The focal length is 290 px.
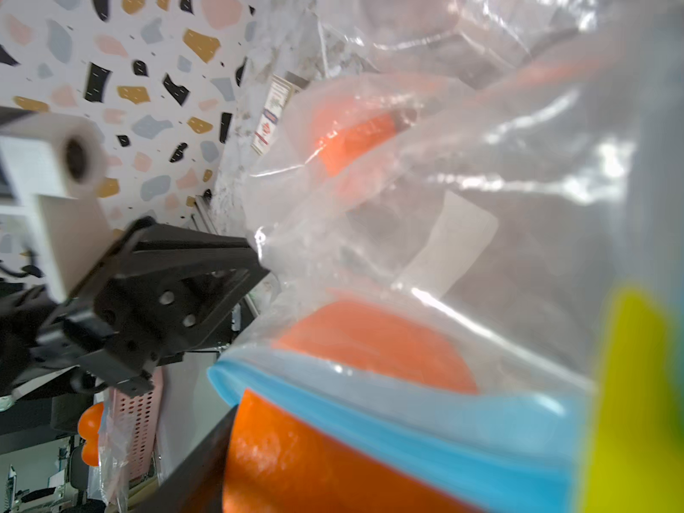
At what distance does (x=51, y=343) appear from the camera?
0.155 meters

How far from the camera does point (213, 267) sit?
17.4 cm

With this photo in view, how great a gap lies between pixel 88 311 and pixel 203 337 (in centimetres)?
6.1

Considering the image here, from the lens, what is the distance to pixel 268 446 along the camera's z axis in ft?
0.213

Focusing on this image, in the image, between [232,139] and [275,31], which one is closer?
[275,31]

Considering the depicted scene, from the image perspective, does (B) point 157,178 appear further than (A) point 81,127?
Yes

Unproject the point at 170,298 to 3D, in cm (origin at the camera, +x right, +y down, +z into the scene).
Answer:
(-10.0, 2.3, 17.7)

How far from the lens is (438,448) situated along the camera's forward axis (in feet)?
0.217

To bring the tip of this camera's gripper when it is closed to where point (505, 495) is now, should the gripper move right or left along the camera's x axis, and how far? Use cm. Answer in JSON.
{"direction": "right", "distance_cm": 2.7}

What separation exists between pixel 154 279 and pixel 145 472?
31.89 inches

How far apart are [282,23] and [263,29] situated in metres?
0.062

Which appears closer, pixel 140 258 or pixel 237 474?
pixel 237 474

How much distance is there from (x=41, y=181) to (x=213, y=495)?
149 mm

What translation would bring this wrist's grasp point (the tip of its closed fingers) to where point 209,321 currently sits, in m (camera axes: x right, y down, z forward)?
(-0.091, -0.012, 0.095)

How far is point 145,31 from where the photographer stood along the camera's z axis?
18.09 inches

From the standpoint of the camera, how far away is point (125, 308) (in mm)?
164

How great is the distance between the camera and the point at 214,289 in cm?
19.5

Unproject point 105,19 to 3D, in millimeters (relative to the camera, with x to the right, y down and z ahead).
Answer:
(-338, -318, 434)

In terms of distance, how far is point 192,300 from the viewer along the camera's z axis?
18.6 cm

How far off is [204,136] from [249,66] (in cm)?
17.6

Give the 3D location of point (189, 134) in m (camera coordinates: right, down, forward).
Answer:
(-0.284, -0.213, 0.558)

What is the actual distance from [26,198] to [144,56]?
0.463 metres

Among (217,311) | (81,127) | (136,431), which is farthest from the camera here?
(136,431)

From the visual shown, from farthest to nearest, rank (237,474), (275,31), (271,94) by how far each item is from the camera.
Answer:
(275,31) > (271,94) > (237,474)

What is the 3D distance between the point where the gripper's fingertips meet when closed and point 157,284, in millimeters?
135

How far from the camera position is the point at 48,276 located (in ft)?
0.503

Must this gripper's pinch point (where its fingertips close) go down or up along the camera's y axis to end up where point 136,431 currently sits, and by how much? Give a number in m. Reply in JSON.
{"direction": "down", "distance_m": 0.313}
